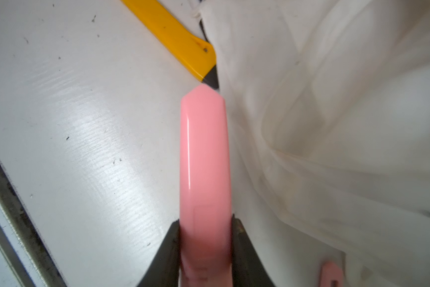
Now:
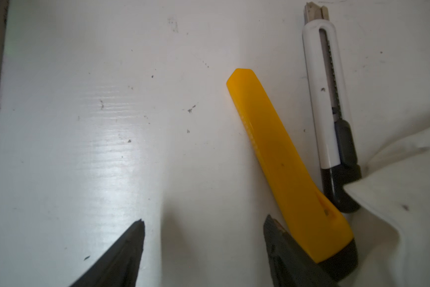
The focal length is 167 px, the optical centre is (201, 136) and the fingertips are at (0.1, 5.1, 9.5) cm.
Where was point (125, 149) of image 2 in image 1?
[59, 64]
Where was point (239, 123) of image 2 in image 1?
[129, 11]
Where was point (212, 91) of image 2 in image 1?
[104, 0]
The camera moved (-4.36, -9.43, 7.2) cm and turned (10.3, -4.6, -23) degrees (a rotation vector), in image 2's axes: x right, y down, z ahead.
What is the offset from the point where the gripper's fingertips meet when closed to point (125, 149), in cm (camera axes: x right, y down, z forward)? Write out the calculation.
In image 1: (59, 64)
Lens distortion: small
Without the rotation = (59, 64) rotated by (-10.3, 4.6, 23) degrees = (118, 60)
Shift in y = 60 - 149 = -89 px
Pixels from centre = 60 - 136 = -76 px
Depth = (focal length * move down - pixels from centre * move ahead) / shift = (167 * (-9.43) - (-76) * 7.2) / (-89) = (-1574.81 - (-547.2)) / (-89) = -1027.61 / (-89) = 11.5 cm
Right of the camera = (x - centre x) * depth / focal length = (125 - 201) * 11.5 / 167 = -5.2 cm
Down from the camera = (y - centre y) * depth / focal length = (149 - 136) * 11.5 / 167 = 0.9 cm
From the fingertips = (right, down, depth) - fingertips = (-5.2, 0.9, 11.5) - (0.1, 5.1, 9.5) = (-5.3, -4.2, 2.0) cm
Between the fingers? no
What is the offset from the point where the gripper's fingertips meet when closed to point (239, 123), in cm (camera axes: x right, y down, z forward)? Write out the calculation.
In image 1: (129, 11)
Lens distortion: small, but non-square pixels can throw off triangulation
Depth by eye: about 13.2 cm
Right of the camera = (x - centre x) * depth / focal length = (239 - 201) * 13.2 / 167 = 3.0 cm
Down from the camera = (y - centre y) * depth / focal length = (123 - 136) * 13.2 / 167 = -1.0 cm
From the fingertips = (right, down, depth) - fingertips = (3.0, -1.0, 13.2) - (0.1, 5.1, 9.5) = (2.9, -6.1, 3.7) cm
Between the fingers? no
